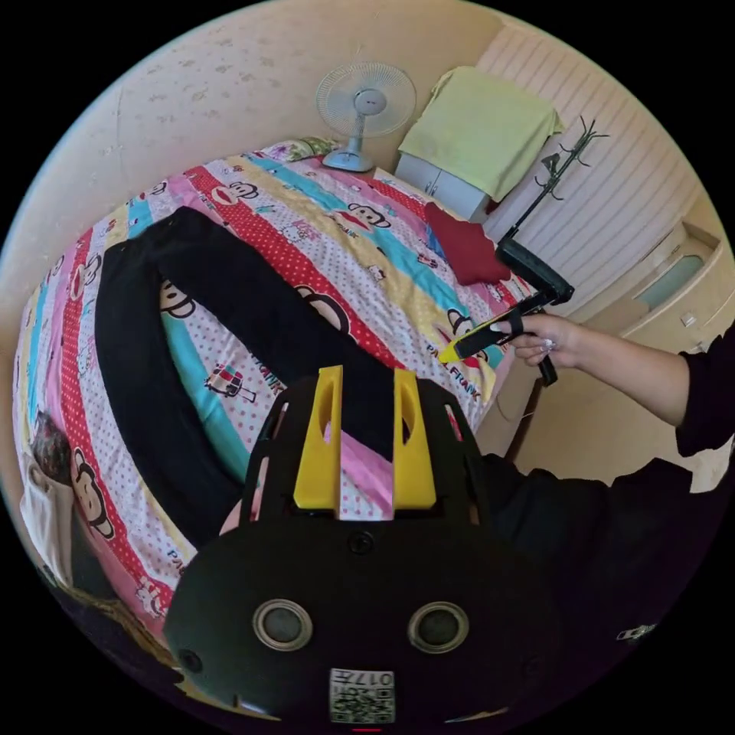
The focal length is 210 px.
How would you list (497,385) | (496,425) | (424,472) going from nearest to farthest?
(424,472) → (497,385) → (496,425)

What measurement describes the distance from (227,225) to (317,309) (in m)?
0.510

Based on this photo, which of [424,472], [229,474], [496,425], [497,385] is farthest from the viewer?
[496,425]

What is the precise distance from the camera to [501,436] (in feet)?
4.889

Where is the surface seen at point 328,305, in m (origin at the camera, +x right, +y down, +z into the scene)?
(-0.108, -0.176, 0.524)

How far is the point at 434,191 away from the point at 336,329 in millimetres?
2236

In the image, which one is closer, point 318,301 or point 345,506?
point 345,506

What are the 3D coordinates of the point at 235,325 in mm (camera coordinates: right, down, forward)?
(-313, -112, 432)

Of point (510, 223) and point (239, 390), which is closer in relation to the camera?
point (239, 390)

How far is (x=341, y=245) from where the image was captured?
62.2cm

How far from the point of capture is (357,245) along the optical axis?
2.123 feet

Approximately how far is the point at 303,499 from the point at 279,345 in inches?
17.41

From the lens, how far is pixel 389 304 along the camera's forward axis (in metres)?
0.586

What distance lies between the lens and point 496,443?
1459 millimetres

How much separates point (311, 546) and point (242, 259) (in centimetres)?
67.9

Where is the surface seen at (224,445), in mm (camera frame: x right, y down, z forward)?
(-274, 133, 336)

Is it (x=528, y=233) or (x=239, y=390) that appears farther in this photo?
(x=528, y=233)

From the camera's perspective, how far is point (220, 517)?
260 millimetres

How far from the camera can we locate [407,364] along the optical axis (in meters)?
0.516

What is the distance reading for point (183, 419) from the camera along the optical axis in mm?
306

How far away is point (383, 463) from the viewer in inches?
16.25

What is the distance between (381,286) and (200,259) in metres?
0.541

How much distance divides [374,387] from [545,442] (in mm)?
1462
